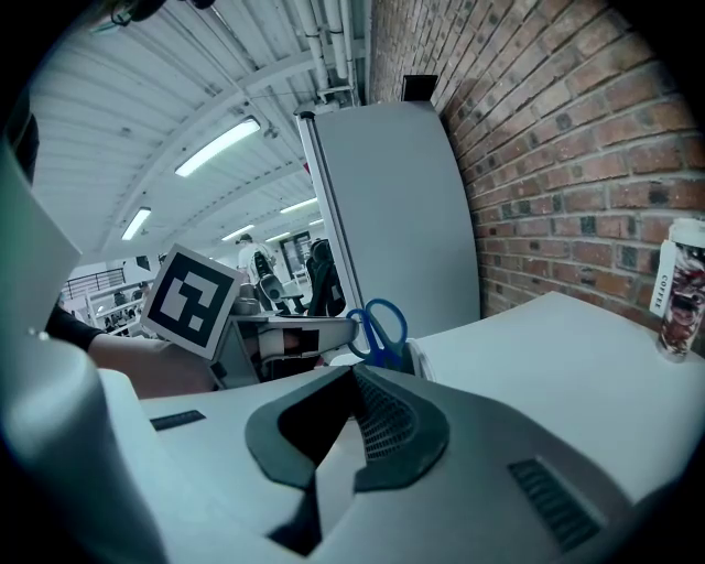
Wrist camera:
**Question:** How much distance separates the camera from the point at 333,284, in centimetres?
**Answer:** 170.8 cm

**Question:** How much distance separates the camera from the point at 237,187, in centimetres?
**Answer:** 274.4 cm

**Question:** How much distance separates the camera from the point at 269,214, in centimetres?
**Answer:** 355.3 cm

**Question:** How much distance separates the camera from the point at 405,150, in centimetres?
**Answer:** 48.9 cm

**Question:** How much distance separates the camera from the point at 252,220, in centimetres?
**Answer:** 351.6 cm

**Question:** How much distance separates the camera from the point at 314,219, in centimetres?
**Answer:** 362.7 cm

